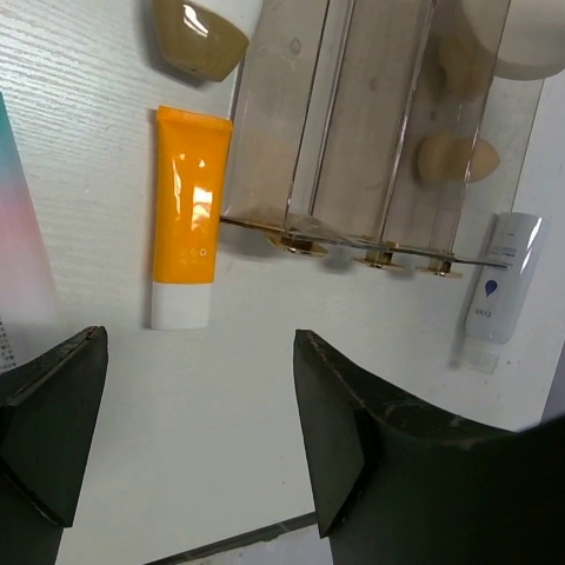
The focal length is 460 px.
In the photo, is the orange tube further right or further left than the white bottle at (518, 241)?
Left.
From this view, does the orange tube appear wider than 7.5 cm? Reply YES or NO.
NO.
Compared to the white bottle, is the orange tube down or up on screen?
Up.
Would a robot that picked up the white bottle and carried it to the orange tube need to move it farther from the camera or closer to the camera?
Closer.
